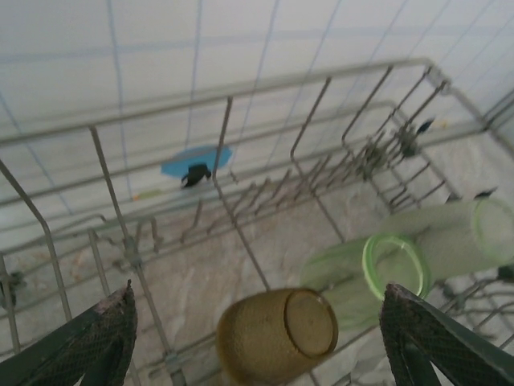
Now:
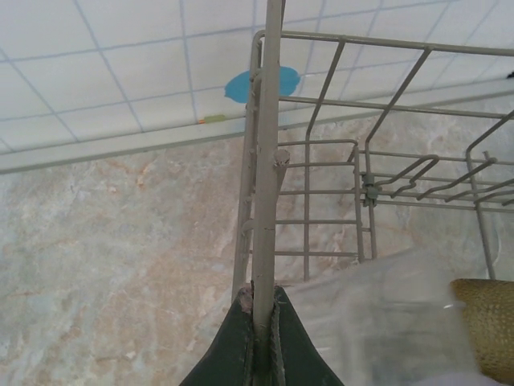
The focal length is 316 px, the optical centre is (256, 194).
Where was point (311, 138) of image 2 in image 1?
[247, 207]
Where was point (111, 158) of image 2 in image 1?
[36, 250]
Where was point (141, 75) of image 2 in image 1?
[73, 163]
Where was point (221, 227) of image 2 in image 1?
[171, 310]
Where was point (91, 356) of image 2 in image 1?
out of view
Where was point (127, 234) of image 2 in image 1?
hidden
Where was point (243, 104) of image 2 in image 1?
[180, 179]
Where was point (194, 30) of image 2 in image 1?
[132, 121]
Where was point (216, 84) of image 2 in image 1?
[152, 162]
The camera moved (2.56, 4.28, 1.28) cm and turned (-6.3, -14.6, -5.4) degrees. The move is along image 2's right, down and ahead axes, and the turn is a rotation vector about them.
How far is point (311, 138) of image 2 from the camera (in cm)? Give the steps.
Match in image 1: (247, 207)
Lens distortion: small
Without the rotation = (247, 207) rotated by (6.3, 14.6, 5.4) degrees = (329, 175)
Disparity in y = 175 - 138 = 37 px
Pixels from centre = 175 - 194 = -19 px
Depth = (focal length · move down - pixels from centre · move ahead) / disparity = (316 · 4.28 - (-19) · 1.28) / 37 = (1352.48 - (-24.32)) / 37 = 1376.8 / 37 = 37.2 cm
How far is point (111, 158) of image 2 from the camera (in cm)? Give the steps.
Match in image 1: (36, 250)
Lens distortion: small
Without the rotation = (36, 250) rotated by (6.3, 14.6, 5.4) degrees = (139, 195)
Disparity in y = 195 - 158 = 37 px
Pixels from centre = 195 - 194 = 1 px
Depth = (focal length · move down - pixels from centre · move ahead) / disparity = (316 · 4.28 - 1 · 1.28) / 37 = (1352.48 - 1.28) / 37 = 1351.2 / 37 = 36.5 cm
